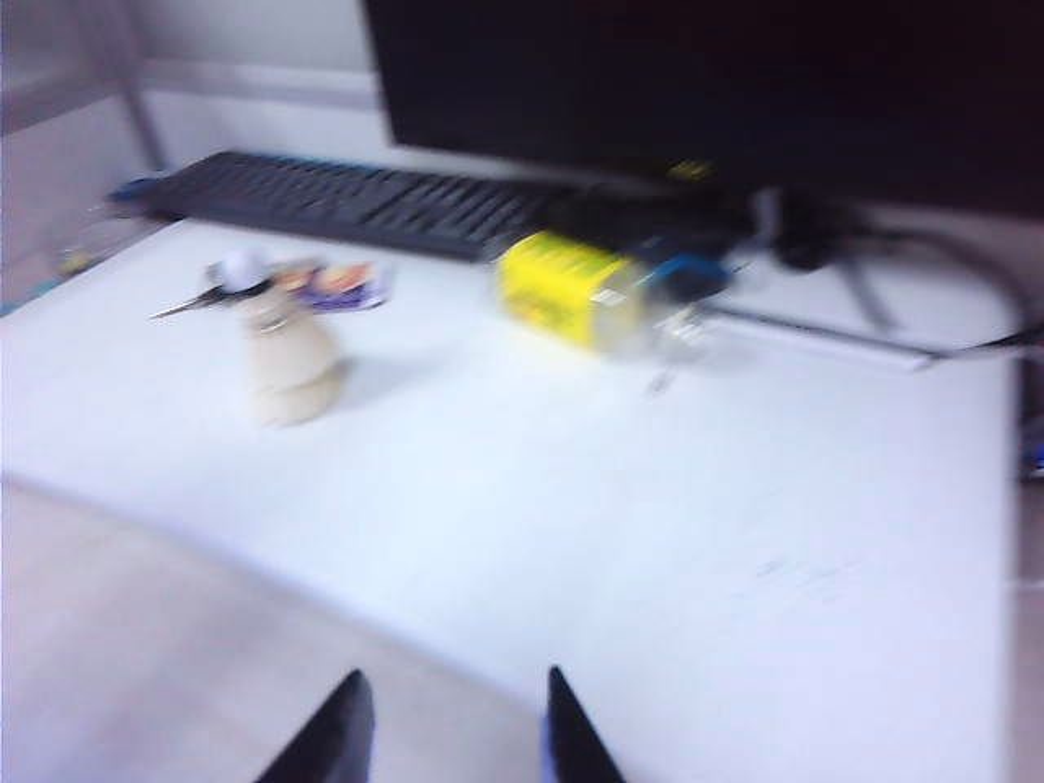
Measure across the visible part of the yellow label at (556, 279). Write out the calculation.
True span: about 6.2 cm
Opposite edges: (538, 325), (572, 242)
Apparent span = sqrt((572 - 538)^2 + (325 - 242)^2) = 90 px
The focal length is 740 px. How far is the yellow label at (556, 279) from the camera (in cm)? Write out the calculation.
Distance = focal length * true span / apparent span = 740 * 6.2 / 90 = 51.0 cm
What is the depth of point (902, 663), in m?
0.315
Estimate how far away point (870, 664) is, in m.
0.315
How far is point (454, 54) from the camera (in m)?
0.556
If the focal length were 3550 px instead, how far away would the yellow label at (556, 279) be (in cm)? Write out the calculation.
Distance = focal length * true span / apparent span = 3550 * 6.2 / 90 = 244.6 cm
